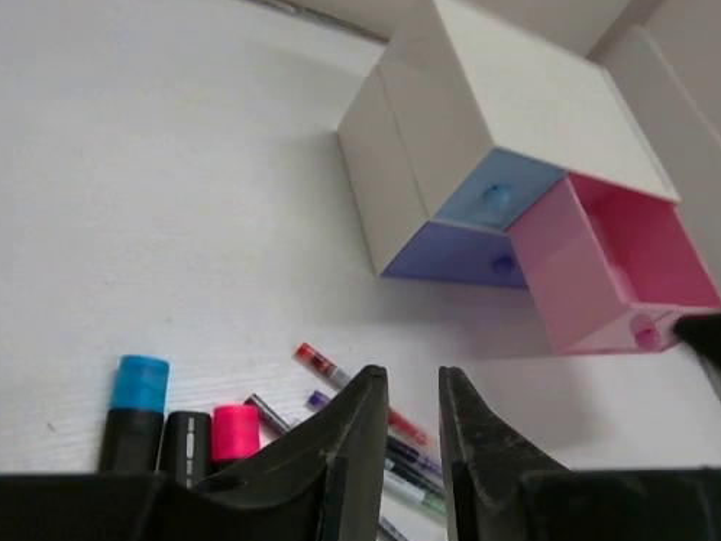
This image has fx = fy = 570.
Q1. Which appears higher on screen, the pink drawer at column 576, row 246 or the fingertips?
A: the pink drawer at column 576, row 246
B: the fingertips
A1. A

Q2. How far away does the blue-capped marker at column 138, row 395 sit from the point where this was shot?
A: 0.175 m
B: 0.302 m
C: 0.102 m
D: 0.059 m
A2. B

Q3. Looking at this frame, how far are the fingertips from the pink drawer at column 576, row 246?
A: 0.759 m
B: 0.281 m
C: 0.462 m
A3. B

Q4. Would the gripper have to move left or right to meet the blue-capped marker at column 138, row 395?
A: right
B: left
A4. B

